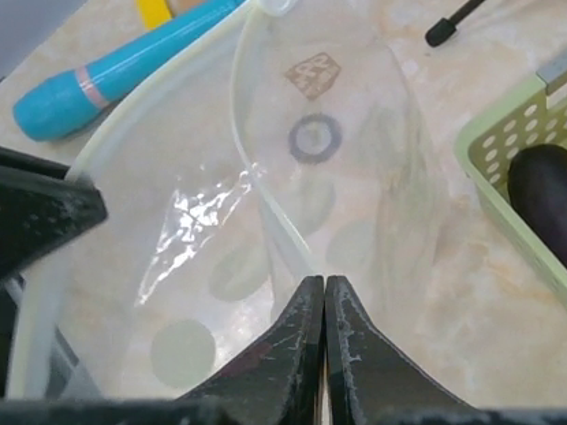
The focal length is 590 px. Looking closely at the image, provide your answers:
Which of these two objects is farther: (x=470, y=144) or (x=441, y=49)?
(x=441, y=49)

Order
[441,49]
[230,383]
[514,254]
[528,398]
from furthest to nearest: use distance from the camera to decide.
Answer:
1. [441,49]
2. [514,254]
3. [528,398]
4. [230,383]

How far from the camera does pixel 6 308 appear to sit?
0.46 m

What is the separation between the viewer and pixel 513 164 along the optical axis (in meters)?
0.34

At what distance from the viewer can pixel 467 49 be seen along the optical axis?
1.380 ft

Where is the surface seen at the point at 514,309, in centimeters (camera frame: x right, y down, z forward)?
(14.2, 5.9, 35.0)

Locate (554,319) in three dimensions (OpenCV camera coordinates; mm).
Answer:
(163, 64, 340)

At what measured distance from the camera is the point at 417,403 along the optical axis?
0.07 m

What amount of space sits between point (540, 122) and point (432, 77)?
111 mm

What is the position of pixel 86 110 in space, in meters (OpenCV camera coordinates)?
(-0.157, -0.083, 0.492)

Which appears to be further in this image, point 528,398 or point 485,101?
point 485,101

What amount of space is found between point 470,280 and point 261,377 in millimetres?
306

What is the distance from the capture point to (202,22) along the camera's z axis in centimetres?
47.8

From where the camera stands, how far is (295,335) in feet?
0.33

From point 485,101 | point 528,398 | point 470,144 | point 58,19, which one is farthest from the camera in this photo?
point 58,19

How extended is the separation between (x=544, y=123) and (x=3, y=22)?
52.2cm

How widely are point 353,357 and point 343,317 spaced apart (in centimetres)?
1.9

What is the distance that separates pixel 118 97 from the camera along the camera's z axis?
498 mm

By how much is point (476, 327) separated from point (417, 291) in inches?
1.65

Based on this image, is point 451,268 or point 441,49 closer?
point 451,268

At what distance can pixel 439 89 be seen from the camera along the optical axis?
16.44 inches

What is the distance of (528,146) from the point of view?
347mm
